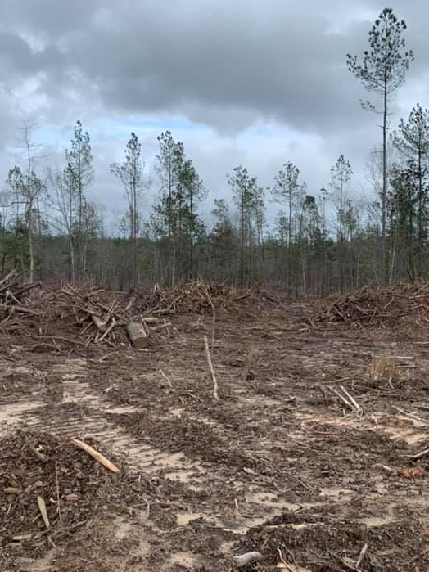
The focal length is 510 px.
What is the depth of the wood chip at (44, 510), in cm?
332.6
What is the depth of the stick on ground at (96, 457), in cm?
403.9
